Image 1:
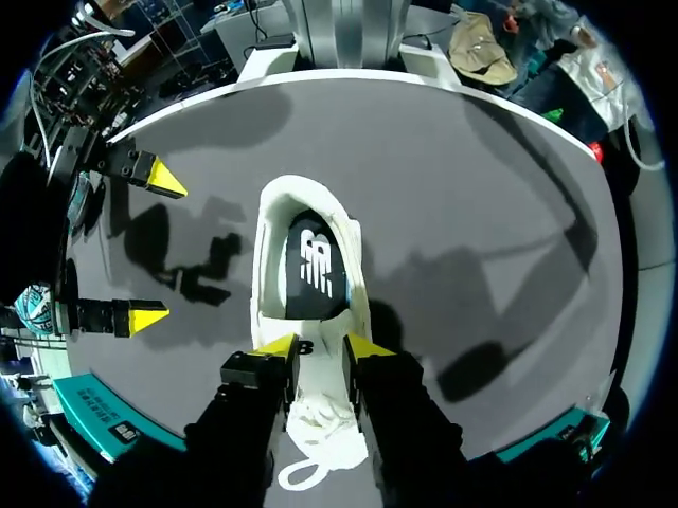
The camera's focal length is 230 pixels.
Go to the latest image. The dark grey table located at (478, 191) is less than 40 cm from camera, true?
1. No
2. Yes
2.
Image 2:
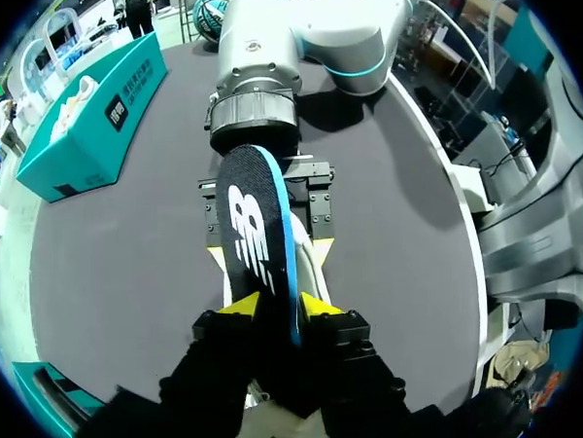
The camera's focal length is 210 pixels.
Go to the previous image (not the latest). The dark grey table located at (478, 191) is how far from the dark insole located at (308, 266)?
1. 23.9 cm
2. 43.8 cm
1.
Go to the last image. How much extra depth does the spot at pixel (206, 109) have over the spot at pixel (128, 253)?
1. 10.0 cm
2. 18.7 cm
1.
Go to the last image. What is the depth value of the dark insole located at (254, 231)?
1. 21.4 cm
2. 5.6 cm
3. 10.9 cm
3.
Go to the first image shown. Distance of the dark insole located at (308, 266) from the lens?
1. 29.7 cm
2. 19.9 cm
2.
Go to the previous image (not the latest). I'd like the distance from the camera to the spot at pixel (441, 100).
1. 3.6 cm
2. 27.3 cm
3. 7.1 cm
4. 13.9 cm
2.
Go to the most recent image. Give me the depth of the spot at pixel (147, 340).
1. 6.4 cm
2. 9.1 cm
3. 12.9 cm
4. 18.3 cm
4.
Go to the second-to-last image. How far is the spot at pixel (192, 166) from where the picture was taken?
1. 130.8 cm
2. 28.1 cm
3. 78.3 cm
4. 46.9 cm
2.
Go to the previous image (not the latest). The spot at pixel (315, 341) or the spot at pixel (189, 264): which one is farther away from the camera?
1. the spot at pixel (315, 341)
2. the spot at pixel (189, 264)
2.
